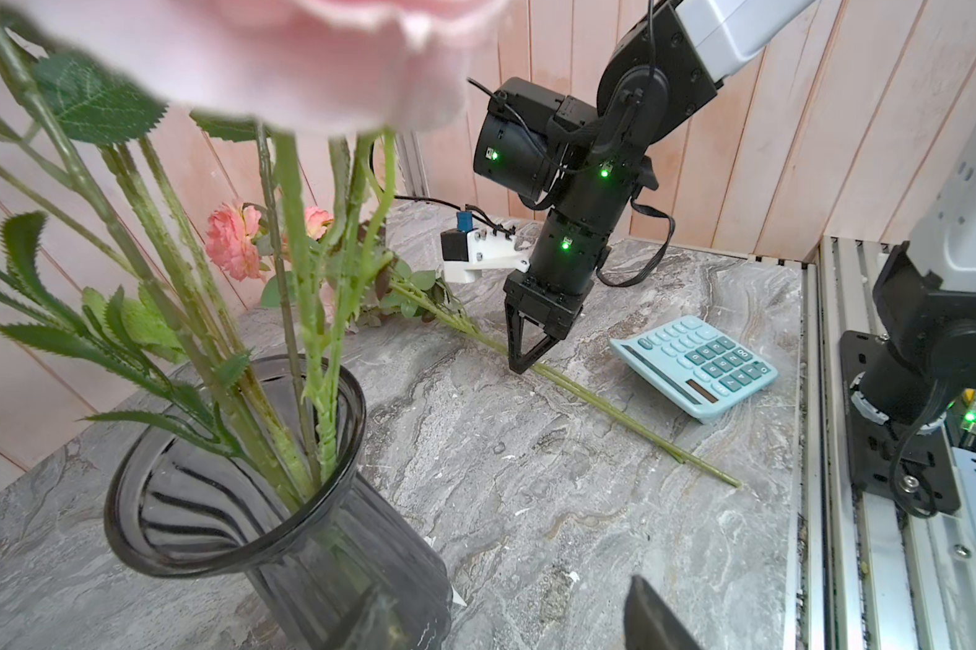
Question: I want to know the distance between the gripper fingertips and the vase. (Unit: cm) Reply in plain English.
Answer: The gap between the jaw tips and the vase is about 15.0cm.

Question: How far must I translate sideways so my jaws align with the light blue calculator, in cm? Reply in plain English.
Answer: Taken left-right from the claw, the light blue calculator is located 18.8cm right.

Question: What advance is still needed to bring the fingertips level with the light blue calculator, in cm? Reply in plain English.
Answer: Looking down the gripper's axis, the fingertips are behind the light blue calculator by 33.0cm.

